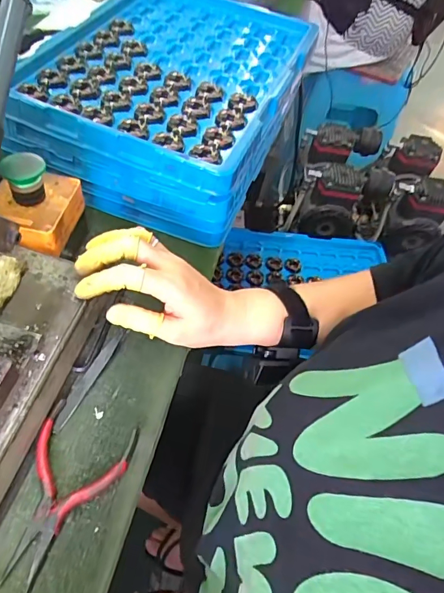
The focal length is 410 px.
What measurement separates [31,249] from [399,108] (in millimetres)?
1566

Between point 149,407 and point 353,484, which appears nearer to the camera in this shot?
point 353,484

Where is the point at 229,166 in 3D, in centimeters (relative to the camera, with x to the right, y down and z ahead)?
(0.4, -11.7, 38.5)

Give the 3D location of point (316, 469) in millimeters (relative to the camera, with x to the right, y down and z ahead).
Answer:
(50, 95, 229)

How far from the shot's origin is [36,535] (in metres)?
0.261

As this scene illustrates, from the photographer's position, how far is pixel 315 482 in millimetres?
226

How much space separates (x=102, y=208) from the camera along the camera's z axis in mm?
452

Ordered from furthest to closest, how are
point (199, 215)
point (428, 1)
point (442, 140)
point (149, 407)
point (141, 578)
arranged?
point (442, 140) → point (428, 1) → point (141, 578) → point (199, 215) → point (149, 407)

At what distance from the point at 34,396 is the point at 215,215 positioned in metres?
0.239

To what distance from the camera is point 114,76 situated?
18.19 inches

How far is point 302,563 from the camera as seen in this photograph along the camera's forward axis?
209mm

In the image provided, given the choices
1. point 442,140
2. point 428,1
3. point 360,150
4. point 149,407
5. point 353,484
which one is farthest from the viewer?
point 442,140

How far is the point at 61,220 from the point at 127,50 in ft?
0.877

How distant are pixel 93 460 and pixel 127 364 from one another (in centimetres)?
8.3

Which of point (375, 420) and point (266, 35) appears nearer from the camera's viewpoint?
point (375, 420)

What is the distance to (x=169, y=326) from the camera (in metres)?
0.340

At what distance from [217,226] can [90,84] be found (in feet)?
0.700

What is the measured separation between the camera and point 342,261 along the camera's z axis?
87.0 cm

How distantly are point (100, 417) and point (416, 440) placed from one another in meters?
0.223

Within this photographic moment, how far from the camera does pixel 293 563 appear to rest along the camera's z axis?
21.3 cm

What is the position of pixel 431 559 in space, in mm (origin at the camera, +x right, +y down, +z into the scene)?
(84, 108, 176)

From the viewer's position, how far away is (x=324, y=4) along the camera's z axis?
128.9 cm

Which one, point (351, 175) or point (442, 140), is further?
point (442, 140)
